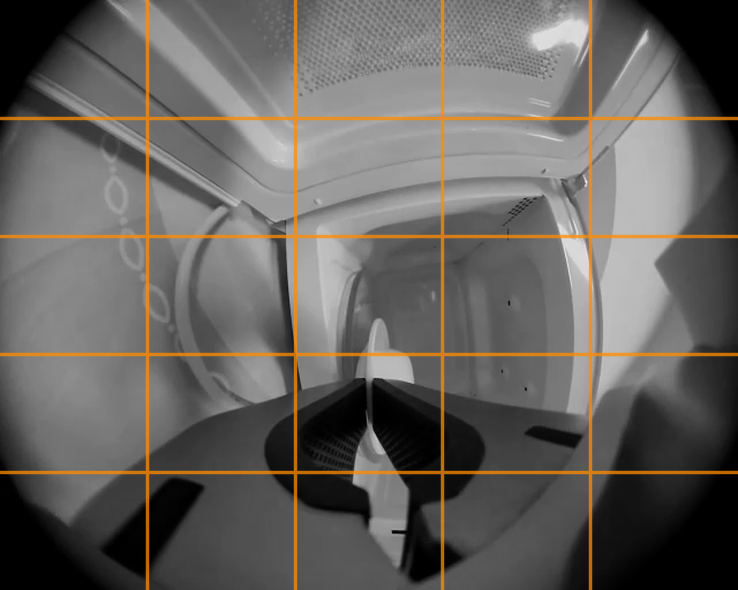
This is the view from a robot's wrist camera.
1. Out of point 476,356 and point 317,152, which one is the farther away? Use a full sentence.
Comparing point 317,152 and point 476,356, the more distant object is point 476,356.
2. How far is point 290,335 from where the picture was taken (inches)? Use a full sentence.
From the viewpoint of this photo, point 290,335 is 5.6 inches away.
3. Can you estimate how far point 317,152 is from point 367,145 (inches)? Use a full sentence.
From point 367,145 to point 317,152 it is 1.0 inches.
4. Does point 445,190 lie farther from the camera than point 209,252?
Yep
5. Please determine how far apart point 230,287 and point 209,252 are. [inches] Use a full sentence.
The segment joining point 230,287 and point 209,252 has a length of 1.0 inches.
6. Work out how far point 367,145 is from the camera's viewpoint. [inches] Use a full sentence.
Point 367,145 has a depth from the camera of 2.8 inches.
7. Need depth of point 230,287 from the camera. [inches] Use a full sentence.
Looking through the camera, point 230,287 is about 3.6 inches away.
